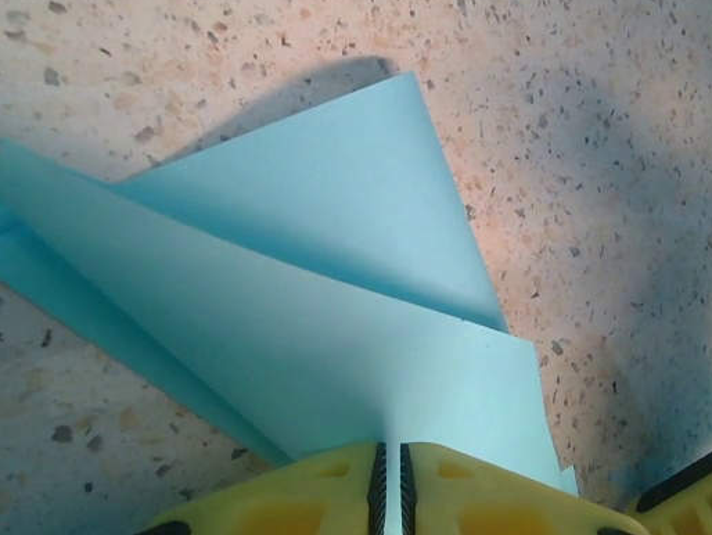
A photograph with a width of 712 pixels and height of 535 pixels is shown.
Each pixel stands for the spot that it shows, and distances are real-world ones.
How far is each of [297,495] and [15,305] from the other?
0.149 ft

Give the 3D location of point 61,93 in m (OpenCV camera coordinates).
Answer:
(-0.041, -0.025, 0.078)

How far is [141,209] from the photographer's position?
0.256ft

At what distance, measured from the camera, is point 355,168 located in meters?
0.103

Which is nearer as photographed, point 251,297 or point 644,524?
point 251,297

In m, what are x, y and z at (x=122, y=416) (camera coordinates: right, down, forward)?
(-0.034, 0.022, 0.081)

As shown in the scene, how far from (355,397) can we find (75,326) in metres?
0.045

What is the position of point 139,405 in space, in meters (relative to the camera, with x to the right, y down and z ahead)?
(-0.032, 0.021, 0.082)

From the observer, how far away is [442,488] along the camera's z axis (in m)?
0.071

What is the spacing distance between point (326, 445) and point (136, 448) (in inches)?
1.19

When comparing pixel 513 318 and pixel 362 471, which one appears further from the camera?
pixel 513 318

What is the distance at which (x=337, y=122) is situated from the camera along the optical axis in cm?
10.1

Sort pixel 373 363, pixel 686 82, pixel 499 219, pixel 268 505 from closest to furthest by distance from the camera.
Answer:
pixel 268 505, pixel 373 363, pixel 499 219, pixel 686 82

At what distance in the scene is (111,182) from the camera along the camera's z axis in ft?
0.266

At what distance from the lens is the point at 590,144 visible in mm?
146

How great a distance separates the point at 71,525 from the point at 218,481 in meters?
0.021

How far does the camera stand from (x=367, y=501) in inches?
2.79

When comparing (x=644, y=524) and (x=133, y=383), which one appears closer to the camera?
(x=133, y=383)

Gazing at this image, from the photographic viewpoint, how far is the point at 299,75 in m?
0.098

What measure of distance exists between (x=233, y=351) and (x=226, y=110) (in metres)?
0.040

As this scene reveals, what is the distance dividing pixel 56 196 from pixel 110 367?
25 millimetres

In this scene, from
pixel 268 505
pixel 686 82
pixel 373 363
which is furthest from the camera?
pixel 686 82

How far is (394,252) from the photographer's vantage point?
108 mm
